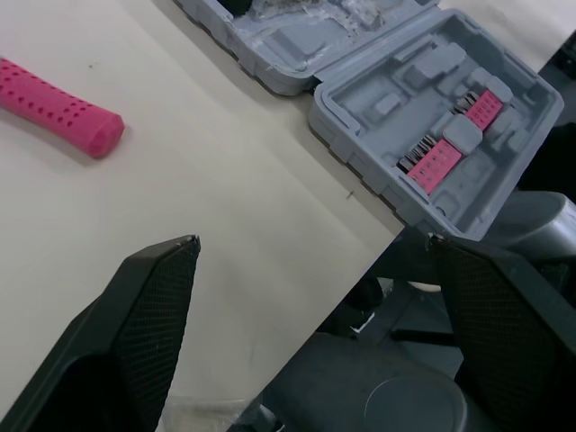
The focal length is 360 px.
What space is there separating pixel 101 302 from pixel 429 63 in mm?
260

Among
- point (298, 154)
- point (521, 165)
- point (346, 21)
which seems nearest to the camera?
point (298, 154)

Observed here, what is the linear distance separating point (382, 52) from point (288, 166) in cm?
11.3

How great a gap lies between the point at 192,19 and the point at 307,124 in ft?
0.332

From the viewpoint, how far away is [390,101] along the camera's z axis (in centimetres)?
22.5

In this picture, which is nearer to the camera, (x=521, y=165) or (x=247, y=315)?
(x=247, y=315)

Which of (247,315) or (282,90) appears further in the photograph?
(282,90)

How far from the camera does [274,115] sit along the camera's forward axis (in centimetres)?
20.8

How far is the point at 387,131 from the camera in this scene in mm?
217

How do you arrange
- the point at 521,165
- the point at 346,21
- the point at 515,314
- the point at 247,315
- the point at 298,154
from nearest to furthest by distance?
the point at 515,314, the point at 247,315, the point at 298,154, the point at 521,165, the point at 346,21

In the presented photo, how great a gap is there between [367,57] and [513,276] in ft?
0.656

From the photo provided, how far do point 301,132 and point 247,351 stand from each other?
124 mm

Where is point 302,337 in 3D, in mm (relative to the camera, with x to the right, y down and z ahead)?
(7, 53, 157)

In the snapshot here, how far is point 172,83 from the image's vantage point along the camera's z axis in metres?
0.199

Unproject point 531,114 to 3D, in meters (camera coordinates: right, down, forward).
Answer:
(0.190, -0.080, 0.273)

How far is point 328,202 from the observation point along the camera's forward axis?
0.192m

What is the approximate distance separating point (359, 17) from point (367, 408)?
28.3 cm

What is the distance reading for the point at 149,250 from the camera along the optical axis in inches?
3.17

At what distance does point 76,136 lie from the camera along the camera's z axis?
0.156m

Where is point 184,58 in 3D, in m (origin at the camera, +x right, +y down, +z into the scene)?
(-0.061, -0.094, 0.209)

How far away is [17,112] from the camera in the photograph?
0.157m

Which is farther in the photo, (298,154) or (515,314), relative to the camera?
(298,154)

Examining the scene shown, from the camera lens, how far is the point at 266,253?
170 millimetres
